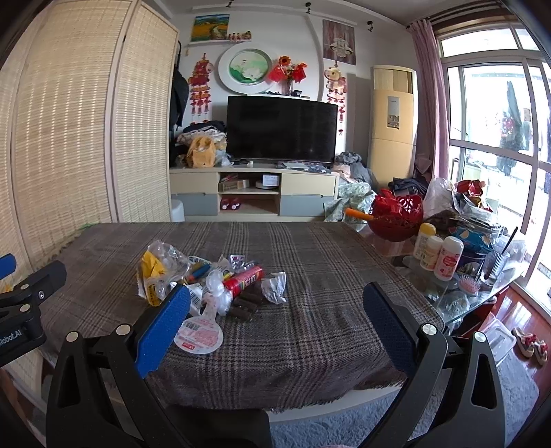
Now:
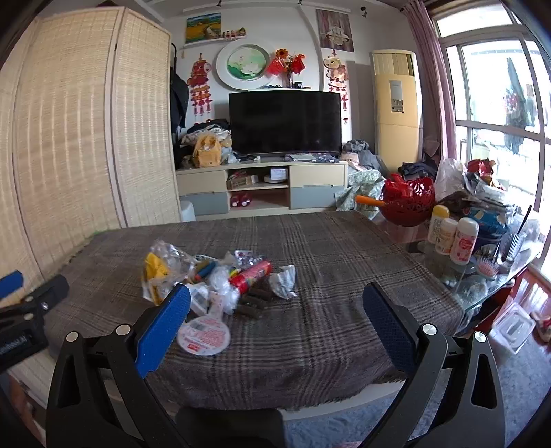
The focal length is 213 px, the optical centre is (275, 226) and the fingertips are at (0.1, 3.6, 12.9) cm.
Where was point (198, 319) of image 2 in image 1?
[192, 319]
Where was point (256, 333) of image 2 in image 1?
[247, 335]
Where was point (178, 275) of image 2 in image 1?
[175, 275]
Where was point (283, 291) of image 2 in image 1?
[274, 296]
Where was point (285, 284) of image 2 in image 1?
[276, 289]
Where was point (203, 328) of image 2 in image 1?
[196, 328]
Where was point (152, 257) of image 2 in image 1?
[148, 255]
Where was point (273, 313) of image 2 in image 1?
[264, 316]
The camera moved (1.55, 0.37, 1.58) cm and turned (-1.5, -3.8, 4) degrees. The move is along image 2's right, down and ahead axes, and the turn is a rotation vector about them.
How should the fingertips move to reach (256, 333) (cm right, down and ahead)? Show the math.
In image 1: (247, 335)
Lens distortion: noticeable, but triangulation still works here
Without the rotation = (247, 335) rotated by (1.5, 3.8, -4) degrees = (269, 329)
Disparity in x = 269 - 256 = 13 px
Pixels from centre = 269 - 275 = -6 px
Depth = (focal length · move right - pixels from centre · move ahead) / disparity = (213 · 1.55 - (-6) · 1.58) / 13 = (330.15 - (-9.48)) / 13 = 339.63 / 13 = 26.1 cm
Right of the camera ≈ -2.6 cm
Down from the camera ≈ 14.4 cm
Offset = (right, down, depth) - fingertips = (-2.6, 14.4, 26.1) - (0.1, 3.6, 12.9) = (-2.7, 10.8, 13.2) cm
Would closing now pinch that exact spot? no
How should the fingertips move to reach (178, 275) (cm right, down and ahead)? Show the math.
In image 1: (175, 275)
Lens distortion: too large to triangulate
Depth ≈ 29.3 cm
Right of the camera ≈ -14.6 cm
Down from the camera ≈ 7.4 cm
Offset = (right, down, depth) - fingertips = (-14.6, 7.4, 29.3) - (0.1, 3.6, 12.9) = (-14.7, 3.8, 16.4) cm
Would closing now pinch that exact spot? no
